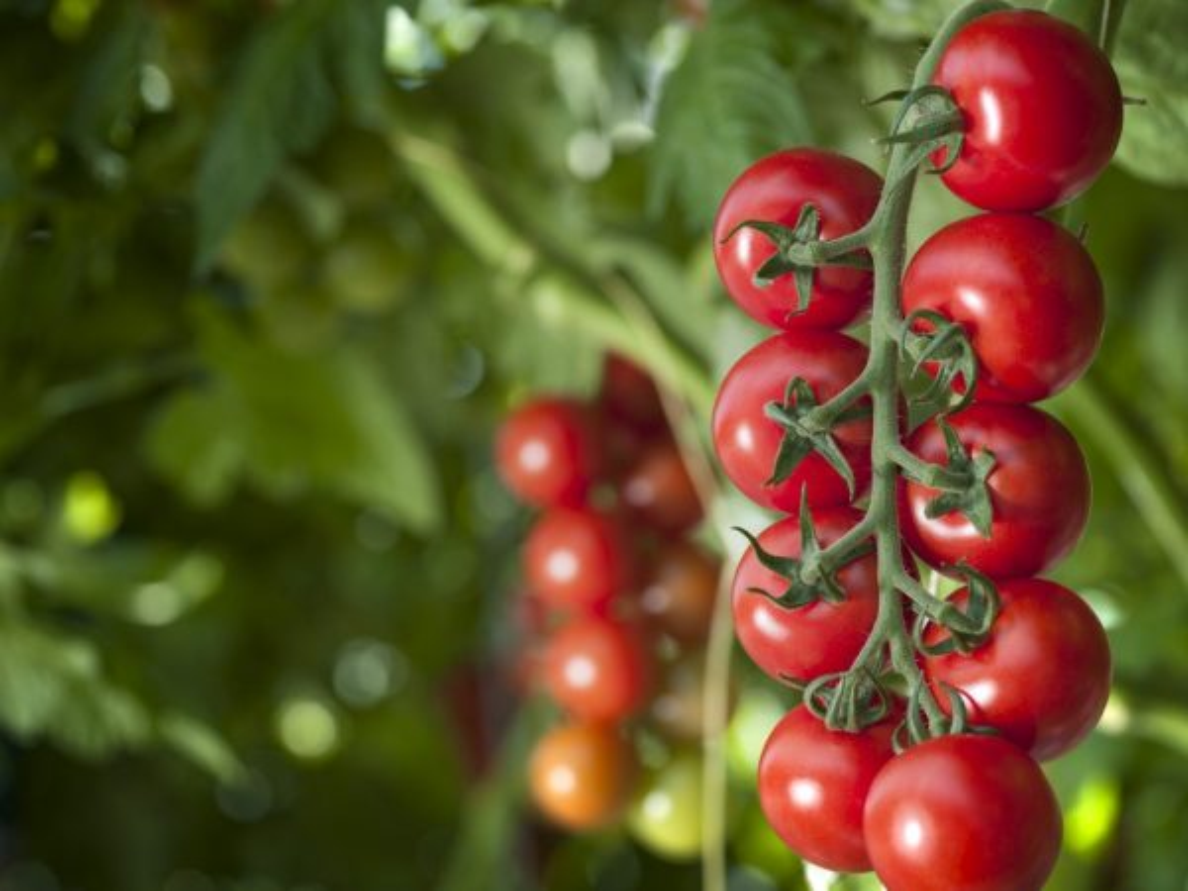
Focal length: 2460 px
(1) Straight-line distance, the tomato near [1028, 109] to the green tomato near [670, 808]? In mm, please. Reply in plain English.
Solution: The distance is about 312 millimeters.
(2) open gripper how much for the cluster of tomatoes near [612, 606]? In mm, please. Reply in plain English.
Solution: I'd say 52 millimeters.
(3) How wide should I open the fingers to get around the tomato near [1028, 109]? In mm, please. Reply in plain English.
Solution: My estimate is 35 millimeters.
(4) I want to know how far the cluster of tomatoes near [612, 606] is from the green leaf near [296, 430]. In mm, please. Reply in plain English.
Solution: It comes to 130 millimeters.
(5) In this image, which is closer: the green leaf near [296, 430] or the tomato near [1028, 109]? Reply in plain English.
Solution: The tomato is in front.
